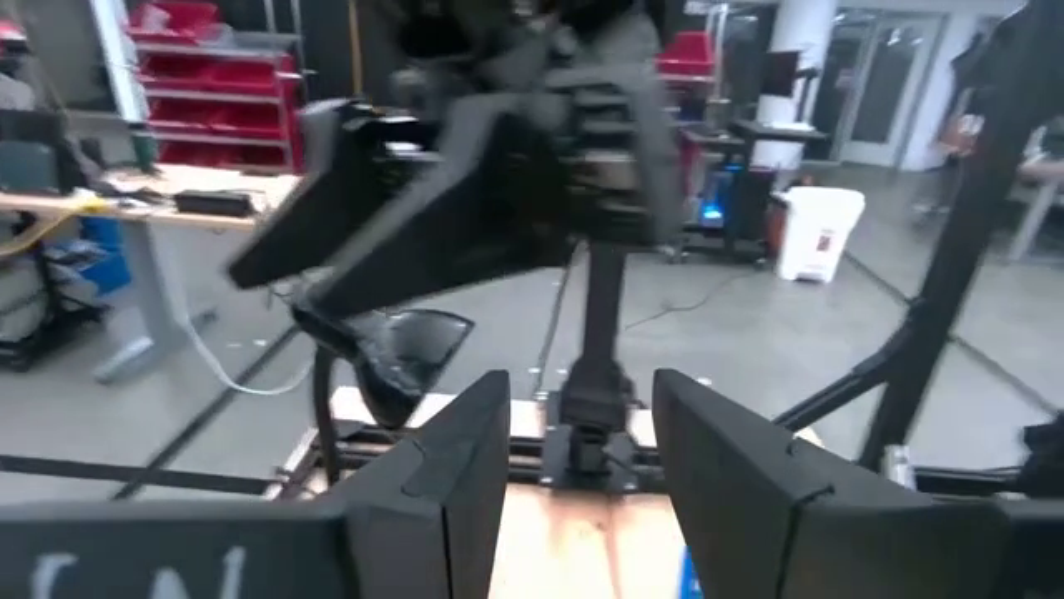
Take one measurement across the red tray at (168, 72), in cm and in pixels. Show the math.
True size ≈ 52.8 cm
Edges: (140, 70), (208, 74)
Size in pixels = √((208 − 140)² + (74 − 70)²) = 68 px
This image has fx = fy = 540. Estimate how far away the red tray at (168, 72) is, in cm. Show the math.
Distance from the camera = focal length × true size ÷ size in pixels = 540 × 52.8 ÷ 68 = 419.3 cm
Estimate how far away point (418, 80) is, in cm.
20.7
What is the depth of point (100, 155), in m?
2.166
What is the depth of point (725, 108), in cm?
372.6
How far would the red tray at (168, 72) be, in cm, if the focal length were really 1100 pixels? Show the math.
Distance from the camera = focal length × true size ÷ size in pixels = 1100 × 52.8 ÷ 68 = 854.1 cm
